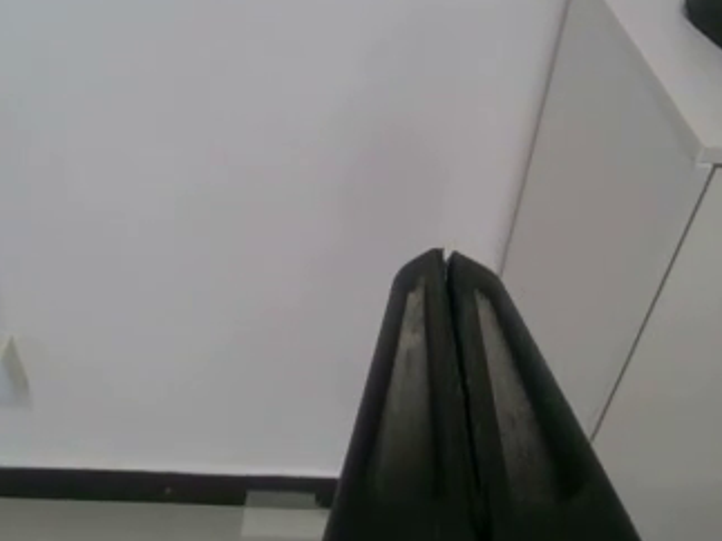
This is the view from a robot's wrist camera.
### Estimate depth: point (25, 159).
Point (25, 159) lies at roughly 70.2 cm from the camera.

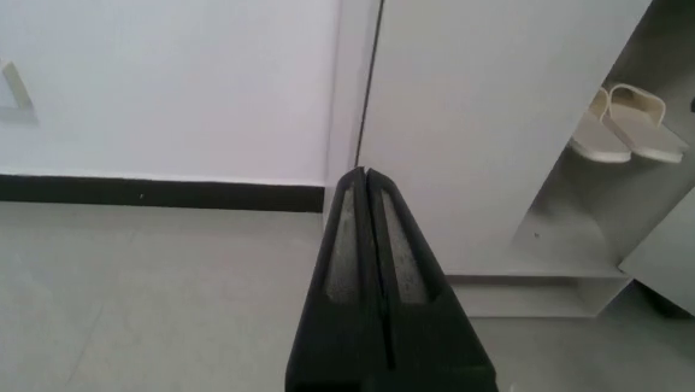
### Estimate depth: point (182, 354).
Point (182, 354) lies at roughly 63.3 cm from the camera.

